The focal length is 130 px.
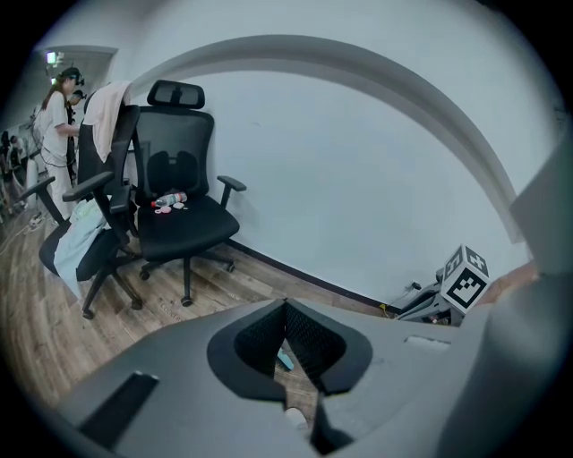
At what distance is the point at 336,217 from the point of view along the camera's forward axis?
2.638ft

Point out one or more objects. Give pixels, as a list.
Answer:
- person (58, 117)

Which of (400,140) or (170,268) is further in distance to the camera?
(170,268)

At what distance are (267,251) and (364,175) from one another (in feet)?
2.855

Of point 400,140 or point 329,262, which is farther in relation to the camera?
point 329,262

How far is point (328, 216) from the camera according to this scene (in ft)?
2.671

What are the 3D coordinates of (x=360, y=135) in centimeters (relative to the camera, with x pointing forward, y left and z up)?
(56.4, -38.3, 49.0)

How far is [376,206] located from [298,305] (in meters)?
0.819

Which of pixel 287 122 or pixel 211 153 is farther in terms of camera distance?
pixel 211 153

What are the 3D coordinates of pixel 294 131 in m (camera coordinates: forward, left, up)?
(0.648, -0.045, 0.540)

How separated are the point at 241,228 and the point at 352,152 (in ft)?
3.034

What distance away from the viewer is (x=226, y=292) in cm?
81.8

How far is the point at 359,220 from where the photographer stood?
76.7 centimetres

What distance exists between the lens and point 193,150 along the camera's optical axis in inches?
27.38

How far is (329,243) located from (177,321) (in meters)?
1.056

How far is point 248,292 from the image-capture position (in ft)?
2.868

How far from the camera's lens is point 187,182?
0.741 m

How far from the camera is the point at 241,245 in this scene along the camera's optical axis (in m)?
1.134
